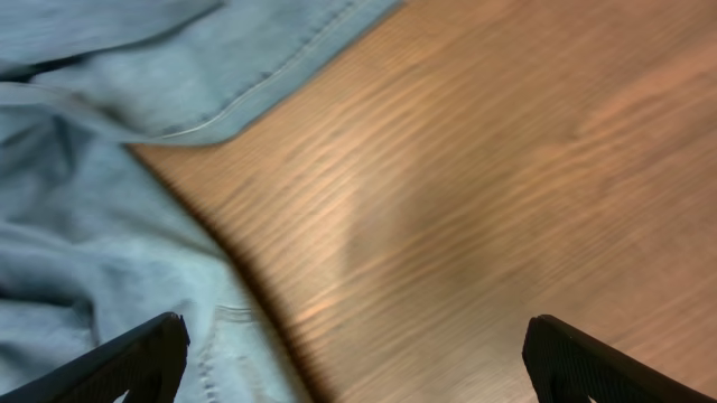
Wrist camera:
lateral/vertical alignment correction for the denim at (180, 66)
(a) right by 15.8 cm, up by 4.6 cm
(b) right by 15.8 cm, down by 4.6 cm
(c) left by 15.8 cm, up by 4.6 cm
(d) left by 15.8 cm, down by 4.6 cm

c

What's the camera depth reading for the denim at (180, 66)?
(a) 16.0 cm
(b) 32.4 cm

b

